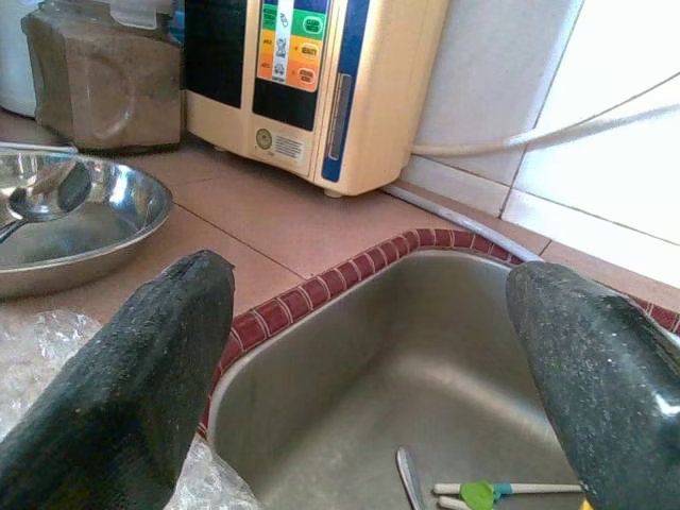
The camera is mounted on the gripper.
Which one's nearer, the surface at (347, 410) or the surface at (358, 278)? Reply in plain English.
I'd say the surface at (358, 278).
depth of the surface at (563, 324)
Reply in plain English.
It's roughly 7.6 centimeters from the lens.
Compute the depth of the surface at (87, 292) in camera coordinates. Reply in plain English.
22.4 centimeters from the camera.
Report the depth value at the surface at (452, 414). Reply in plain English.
38.4 centimeters or so.
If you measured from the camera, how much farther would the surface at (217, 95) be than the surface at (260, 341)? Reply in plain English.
17.8 centimeters behind.
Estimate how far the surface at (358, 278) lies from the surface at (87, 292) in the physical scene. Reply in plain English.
Roughly 16.9 centimeters in a straight line.
